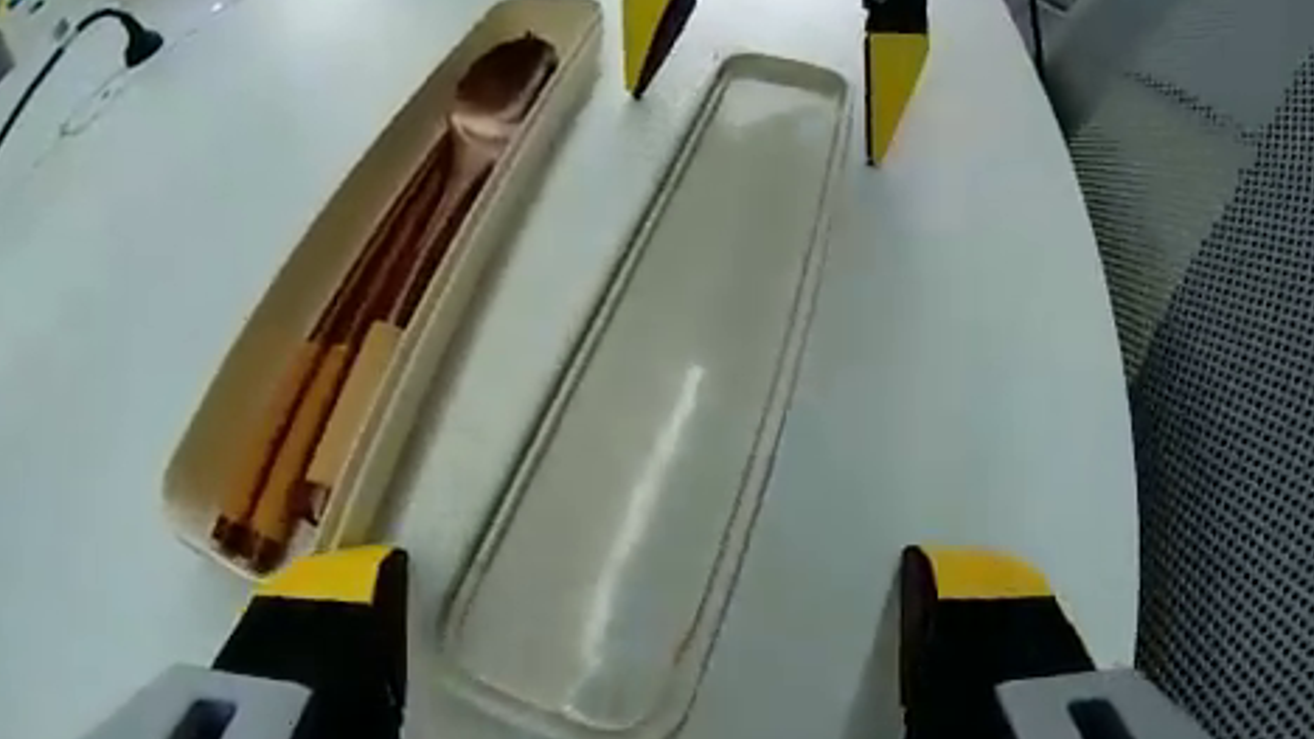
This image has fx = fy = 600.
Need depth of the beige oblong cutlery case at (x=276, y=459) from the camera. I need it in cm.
11.8 centimeters.
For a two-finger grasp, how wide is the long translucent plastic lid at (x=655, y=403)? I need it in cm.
5.5 centimeters.
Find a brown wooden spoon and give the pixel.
(x=487, y=108)
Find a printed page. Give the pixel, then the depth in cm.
I don't see a printed page.
